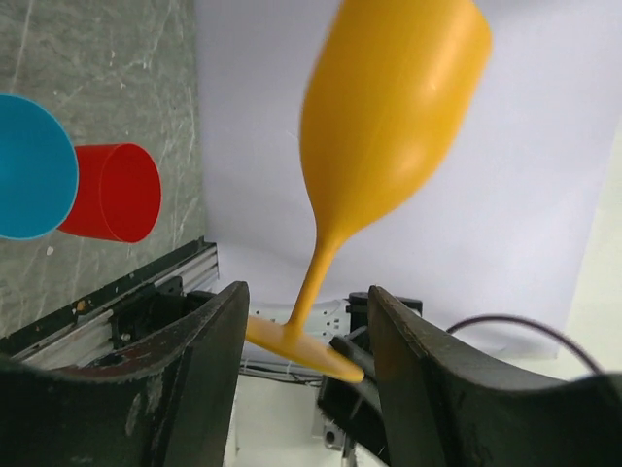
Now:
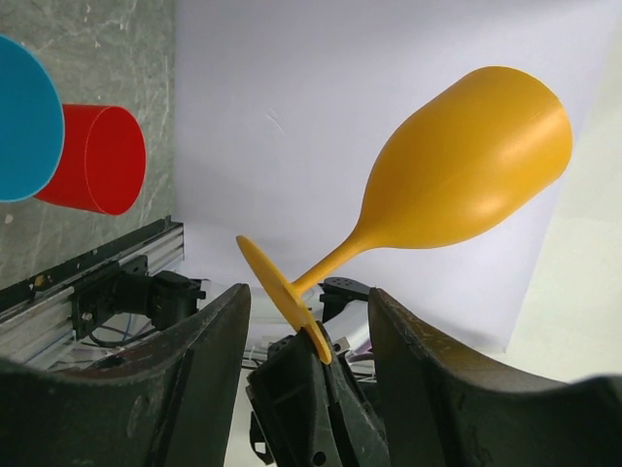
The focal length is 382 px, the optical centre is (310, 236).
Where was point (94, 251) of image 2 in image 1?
[131, 275]
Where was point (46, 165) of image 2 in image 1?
[63, 204]
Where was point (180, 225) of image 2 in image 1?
[213, 245]
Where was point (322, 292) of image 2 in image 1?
[347, 303]
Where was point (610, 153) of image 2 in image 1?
out of view
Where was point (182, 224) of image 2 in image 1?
[215, 243]
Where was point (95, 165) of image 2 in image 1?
[116, 198]
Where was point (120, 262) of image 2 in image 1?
[155, 284]
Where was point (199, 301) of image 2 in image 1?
hidden
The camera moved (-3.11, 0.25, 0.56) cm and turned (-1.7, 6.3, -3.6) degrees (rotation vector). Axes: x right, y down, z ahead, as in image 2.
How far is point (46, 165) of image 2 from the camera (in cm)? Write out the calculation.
Match in image 1: (63, 204)
Lens distortion: small
Corrected for the turn = (63, 204) rotated by (1.7, -6.3, 3.6) degrees = (1, 171)
Shift in x = 1 - 46 = -45 px
Pixels from centre = 1 - 310 = -309 px
Depth = (focal length · move right - pixels from centre · move ahead) / shift = (382 · (-3.11) - (-309) · 0.56) / (-45) = (-1188.02 - (-173.04)) / (-45) = -1014.98 / (-45) = 22.6 cm
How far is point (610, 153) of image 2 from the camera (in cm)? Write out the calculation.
Match in image 1: out of view, so can't triangulate
Depth ≈ 84.0 cm
